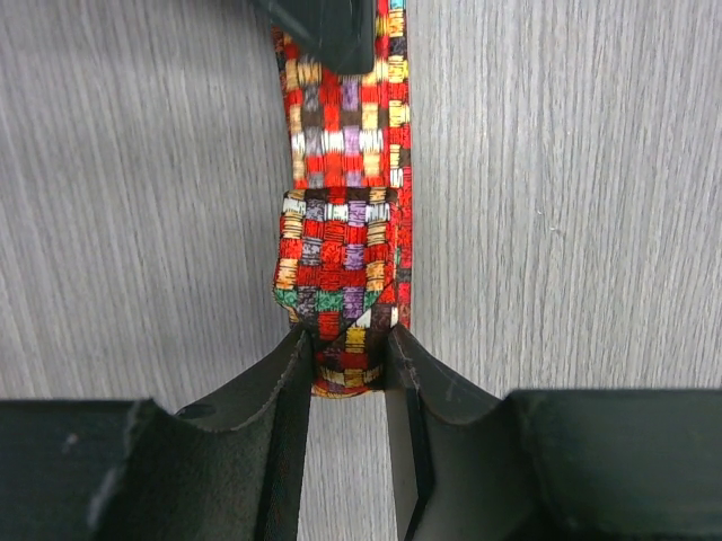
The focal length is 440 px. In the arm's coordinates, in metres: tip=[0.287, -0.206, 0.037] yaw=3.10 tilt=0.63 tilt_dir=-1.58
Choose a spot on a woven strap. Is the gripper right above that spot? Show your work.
Woven strap: pixel (342, 284)
Going straight down, the gripper lands at: (352, 327)
Gap right in the picture ≈ -0.002 m
Gap up in the picture ≈ 0.020 m
Picture right, in the arm's axes = (cos(yaw), sin(yaw)) = (cos(3.10), sin(3.10)) = (-0.999, 0.042)
Picture up, in the arm's axes = (-sin(yaw), cos(yaw)) = (-0.042, -0.999)
Move = gap right * picture right + gap up * picture up = -0.002 * (-0.999, 0.042) + 0.020 * (-0.042, -0.999) = (0.001, -0.020) m
Goal = tip + move = (0.287, -0.206) + (0.001, -0.020) = (0.288, -0.226) m
Distance to move = sqrt(0.001^2 + (-0.020)^2) = 0.02002 m
Lined up (within 0.02 m)? 0.02002 >= 0.02, so no
